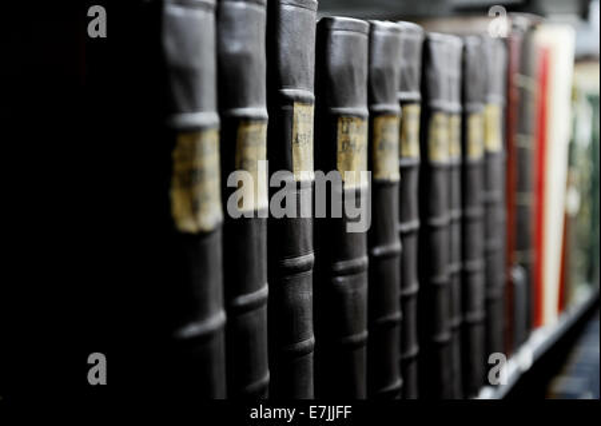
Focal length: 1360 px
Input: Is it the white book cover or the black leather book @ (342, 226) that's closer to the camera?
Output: The black leather book
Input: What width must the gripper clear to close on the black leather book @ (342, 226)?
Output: 1.3 inches
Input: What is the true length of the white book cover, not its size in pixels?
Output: 11.3 inches
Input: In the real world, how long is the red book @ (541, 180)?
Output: 10.4 inches
